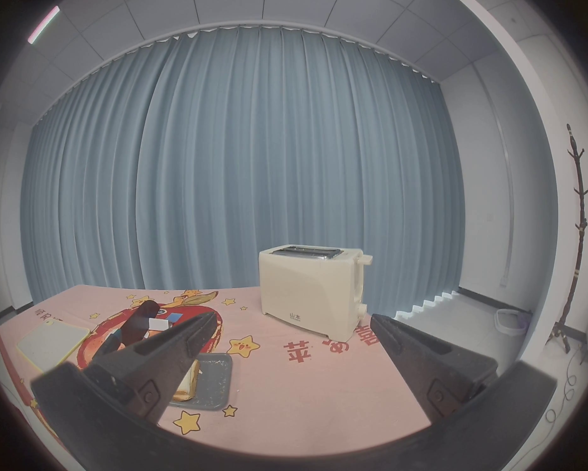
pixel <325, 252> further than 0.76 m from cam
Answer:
Nope
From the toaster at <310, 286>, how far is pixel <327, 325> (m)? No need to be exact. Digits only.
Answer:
0.08
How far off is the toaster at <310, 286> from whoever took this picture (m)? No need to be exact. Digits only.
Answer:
0.29
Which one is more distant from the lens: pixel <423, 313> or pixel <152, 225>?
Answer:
pixel <423, 313>
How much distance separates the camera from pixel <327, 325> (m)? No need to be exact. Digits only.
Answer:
0.28
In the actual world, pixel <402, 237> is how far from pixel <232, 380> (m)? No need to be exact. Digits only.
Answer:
1.47
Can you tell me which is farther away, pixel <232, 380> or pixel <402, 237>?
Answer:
pixel <402, 237>
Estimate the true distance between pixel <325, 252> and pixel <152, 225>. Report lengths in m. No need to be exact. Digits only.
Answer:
1.15
